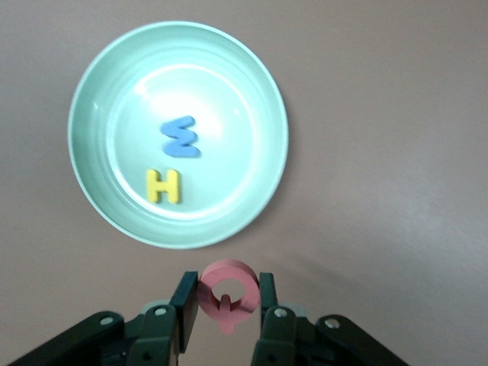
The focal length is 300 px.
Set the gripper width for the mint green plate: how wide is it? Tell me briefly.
Best guess: 198 millimeters.
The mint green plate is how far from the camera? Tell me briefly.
About 277 millimeters from the camera.
